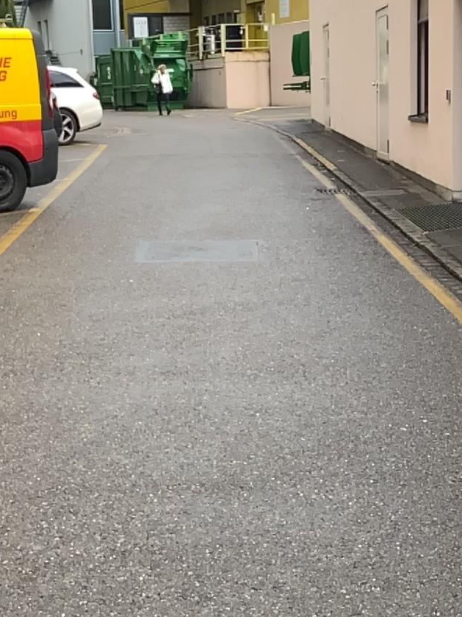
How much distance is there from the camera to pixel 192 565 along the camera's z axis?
366 centimetres

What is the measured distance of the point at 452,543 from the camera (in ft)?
12.6

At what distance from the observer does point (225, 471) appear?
441cm

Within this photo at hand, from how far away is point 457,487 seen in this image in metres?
4.30

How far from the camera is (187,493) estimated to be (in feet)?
13.8

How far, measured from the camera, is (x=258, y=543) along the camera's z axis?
150 inches
